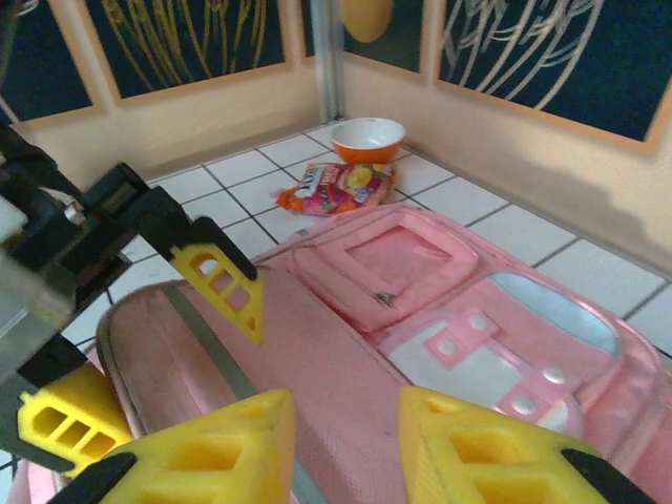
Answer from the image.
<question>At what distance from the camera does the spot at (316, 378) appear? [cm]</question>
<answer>25.2 centimetres, roughly.</answer>
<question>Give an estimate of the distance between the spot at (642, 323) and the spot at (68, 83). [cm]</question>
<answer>80.7 centimetres or so.</answer>
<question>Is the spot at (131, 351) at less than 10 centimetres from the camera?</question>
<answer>no</answer>
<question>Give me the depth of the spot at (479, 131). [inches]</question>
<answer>Roughly 24.0 inches from the viewpoint.</answer>
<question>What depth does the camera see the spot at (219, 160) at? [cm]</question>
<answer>I'd estimate 72.4 centimetres.</answer>
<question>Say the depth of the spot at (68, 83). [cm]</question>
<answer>Somewhere near 62.5 centimetres.</answer>
